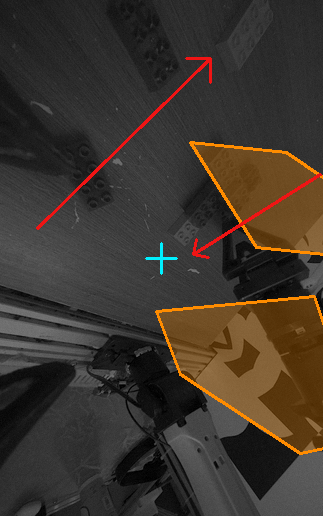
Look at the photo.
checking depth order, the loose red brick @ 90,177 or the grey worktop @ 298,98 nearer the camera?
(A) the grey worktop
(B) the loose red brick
B
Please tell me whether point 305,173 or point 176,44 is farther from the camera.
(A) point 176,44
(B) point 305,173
B
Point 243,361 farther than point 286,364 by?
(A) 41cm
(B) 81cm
A
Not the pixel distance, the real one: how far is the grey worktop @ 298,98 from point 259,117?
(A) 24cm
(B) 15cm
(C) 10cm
C
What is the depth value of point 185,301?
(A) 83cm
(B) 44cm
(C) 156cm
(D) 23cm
B
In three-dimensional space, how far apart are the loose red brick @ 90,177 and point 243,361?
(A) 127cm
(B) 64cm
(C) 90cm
B
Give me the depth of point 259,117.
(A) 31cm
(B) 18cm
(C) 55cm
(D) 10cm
A
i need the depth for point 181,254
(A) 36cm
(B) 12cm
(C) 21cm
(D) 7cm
A
